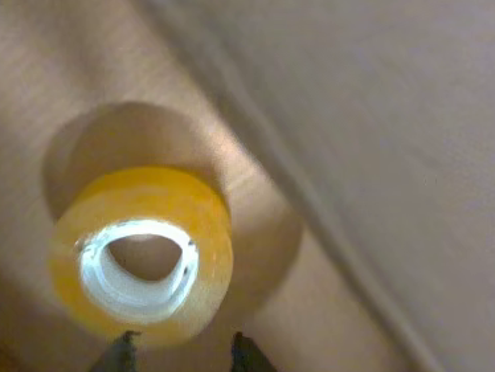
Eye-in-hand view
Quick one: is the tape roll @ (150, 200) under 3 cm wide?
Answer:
no
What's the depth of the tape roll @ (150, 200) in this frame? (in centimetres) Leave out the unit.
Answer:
12.2
